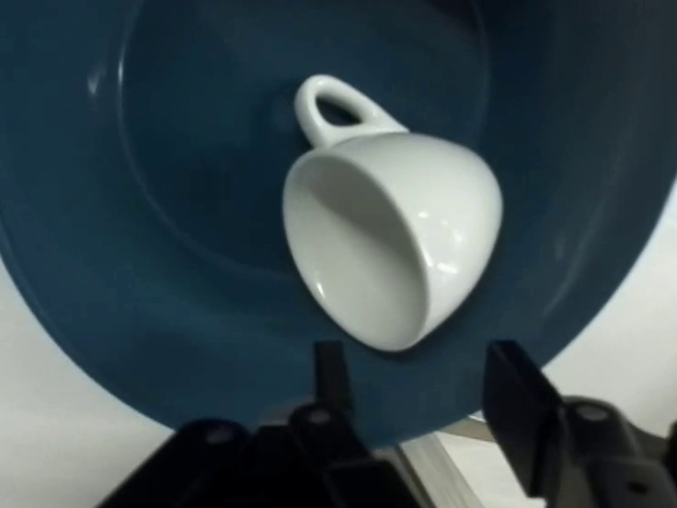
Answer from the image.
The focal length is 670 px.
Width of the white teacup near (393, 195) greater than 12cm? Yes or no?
no
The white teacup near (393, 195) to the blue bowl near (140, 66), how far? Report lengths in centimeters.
8.3cm
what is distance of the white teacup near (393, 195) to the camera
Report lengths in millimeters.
178mm
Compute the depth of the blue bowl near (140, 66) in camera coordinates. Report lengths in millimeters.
195mm
